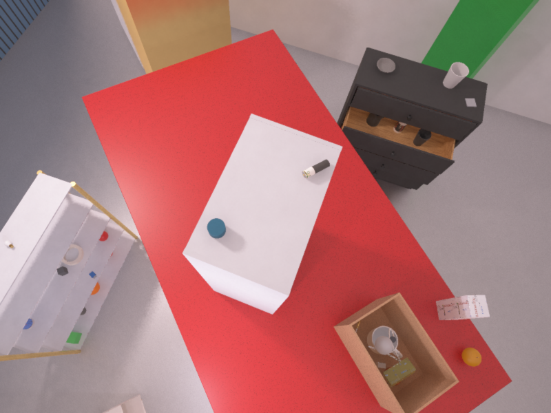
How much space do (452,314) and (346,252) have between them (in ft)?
1.392

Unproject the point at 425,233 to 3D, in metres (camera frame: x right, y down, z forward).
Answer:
(1.037, 0.187, 2.389)

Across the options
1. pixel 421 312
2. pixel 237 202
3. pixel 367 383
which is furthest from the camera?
pixel 421 312

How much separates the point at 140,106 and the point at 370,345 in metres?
1.375

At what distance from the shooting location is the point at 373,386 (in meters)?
1.158

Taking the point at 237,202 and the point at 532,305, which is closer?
the point at 237,202

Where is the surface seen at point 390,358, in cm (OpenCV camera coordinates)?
(41.4, 55.1, 125.2)

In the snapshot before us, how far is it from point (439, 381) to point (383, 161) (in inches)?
49.87

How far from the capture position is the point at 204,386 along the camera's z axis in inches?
46.75

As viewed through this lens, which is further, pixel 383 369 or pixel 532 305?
pixel 532 305

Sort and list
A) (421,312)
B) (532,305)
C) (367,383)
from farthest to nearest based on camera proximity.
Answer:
(532,305)
(421,312)
(367,383)

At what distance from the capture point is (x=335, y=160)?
2.668 ft

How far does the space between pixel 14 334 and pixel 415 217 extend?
2.335 metres

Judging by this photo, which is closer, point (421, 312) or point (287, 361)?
point (287, 361)

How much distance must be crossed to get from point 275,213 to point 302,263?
643 mm

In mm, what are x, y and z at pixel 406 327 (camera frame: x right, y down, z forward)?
(448, 415, 1185)

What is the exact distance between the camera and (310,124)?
1.586 metres

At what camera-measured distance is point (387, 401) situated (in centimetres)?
109.0

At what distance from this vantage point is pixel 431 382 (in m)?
1.129

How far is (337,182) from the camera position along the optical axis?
1.490 meters

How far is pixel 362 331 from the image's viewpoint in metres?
1.279

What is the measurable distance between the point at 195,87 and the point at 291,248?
1.168m

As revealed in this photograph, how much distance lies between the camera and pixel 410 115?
5.947ft
